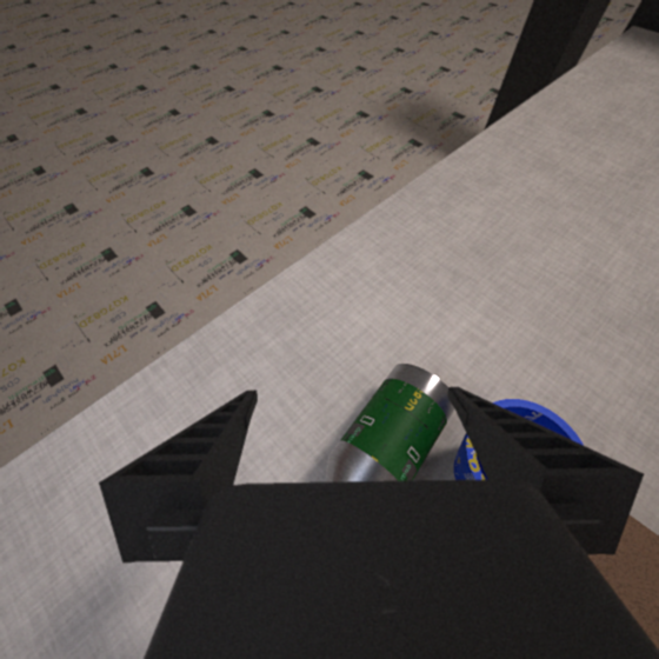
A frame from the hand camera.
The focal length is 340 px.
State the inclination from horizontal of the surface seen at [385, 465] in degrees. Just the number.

15

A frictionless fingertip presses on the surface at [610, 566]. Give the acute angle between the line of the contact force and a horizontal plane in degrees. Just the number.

54

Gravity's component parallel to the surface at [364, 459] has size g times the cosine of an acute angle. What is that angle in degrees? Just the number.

78

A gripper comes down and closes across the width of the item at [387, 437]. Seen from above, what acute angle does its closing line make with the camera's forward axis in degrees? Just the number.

52

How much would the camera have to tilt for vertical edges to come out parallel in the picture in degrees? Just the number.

60

